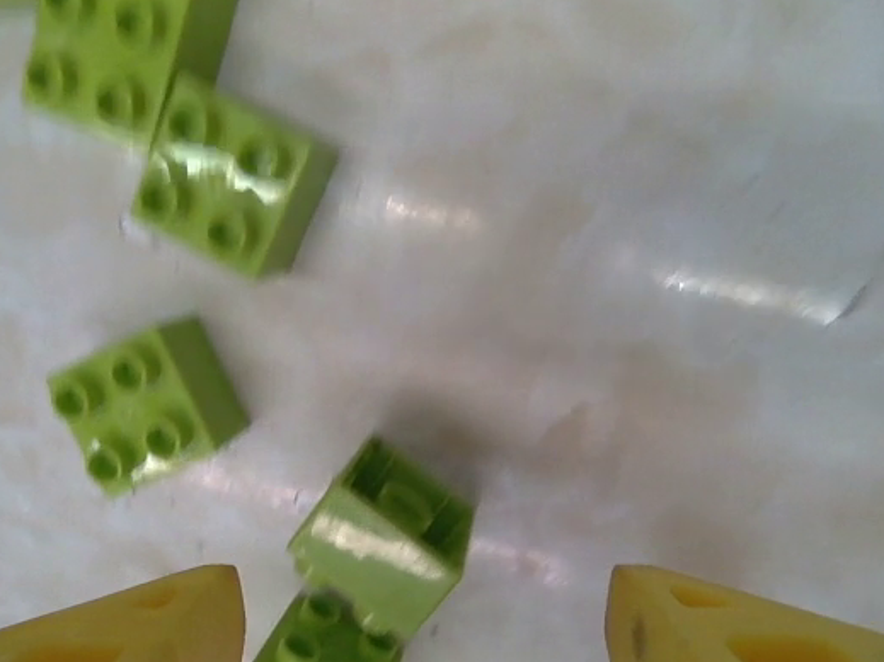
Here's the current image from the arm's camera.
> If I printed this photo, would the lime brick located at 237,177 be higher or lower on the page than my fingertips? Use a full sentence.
The lime brick located at 237,177 is higher in the photo.
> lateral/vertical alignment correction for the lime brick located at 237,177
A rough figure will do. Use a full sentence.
The lateral and vertical move bringing the gripper in line with the lime brick located at 237,177 is 4 cm left and 4 cm up.
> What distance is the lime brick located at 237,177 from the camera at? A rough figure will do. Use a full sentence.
In this image, the depth of the lime brick located at 237,177 is roughly 13 cm.
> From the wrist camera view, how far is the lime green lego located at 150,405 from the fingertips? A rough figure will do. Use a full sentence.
Measured from the fingertips, the lime green lego located at 150,405 is 8 cm away.
